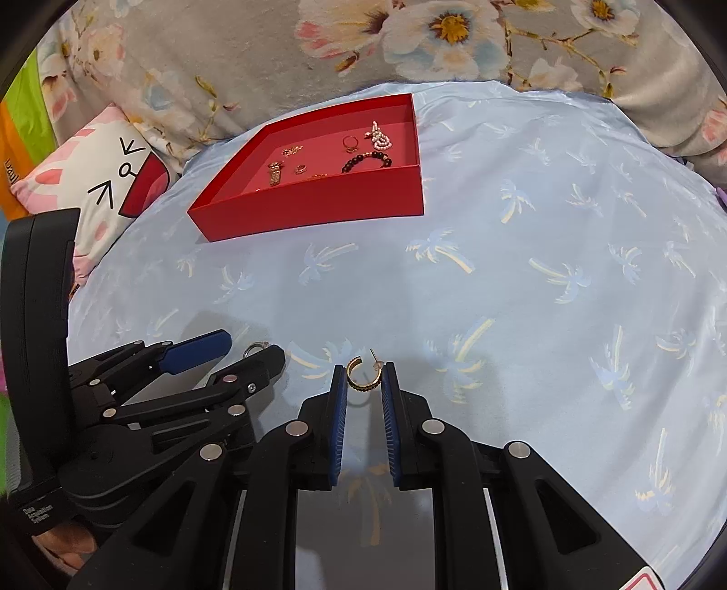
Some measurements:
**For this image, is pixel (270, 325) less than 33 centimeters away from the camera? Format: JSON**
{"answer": true}

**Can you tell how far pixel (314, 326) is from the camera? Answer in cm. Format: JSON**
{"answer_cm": 18.4}

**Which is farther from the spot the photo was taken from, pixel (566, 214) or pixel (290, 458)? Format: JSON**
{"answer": "pixel (566, 214)"}

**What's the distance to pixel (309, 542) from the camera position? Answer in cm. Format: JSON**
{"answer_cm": 10.4}

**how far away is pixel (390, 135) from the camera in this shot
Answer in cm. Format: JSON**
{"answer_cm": 33.5}

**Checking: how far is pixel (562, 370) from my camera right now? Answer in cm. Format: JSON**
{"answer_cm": 12.8}

